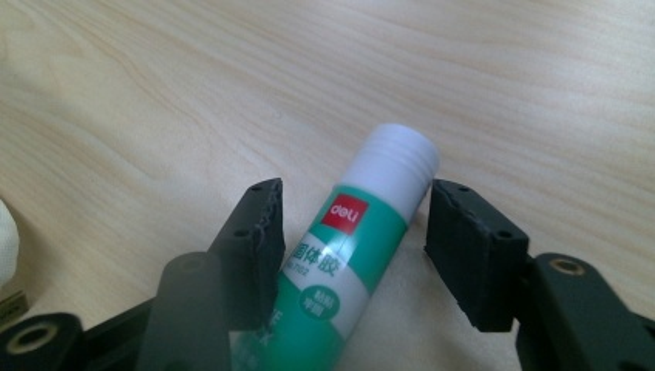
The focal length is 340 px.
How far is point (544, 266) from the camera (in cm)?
6.5
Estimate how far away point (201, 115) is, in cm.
14.4
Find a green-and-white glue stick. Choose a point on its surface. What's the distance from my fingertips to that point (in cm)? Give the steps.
Where the fingertips would meet: pixel (353, 204), depth ≈ 11.2 cm
Green-and-white glue stick: pixel (335, 266), depth ≈ 7.7 cm
Ahead = object depth - fingertip depth = 7.7 - 11.2 = -3.5 cm
Right of the fingertips ≈ -0.7 cm
Down from the fingertips ≈ 1.2 cm
Straight-line distance = √(ahead² + right² + down²) = √((-3.5)² + (-0.7)² + 1.2²) = 3.8 cm
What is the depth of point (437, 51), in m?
0.156
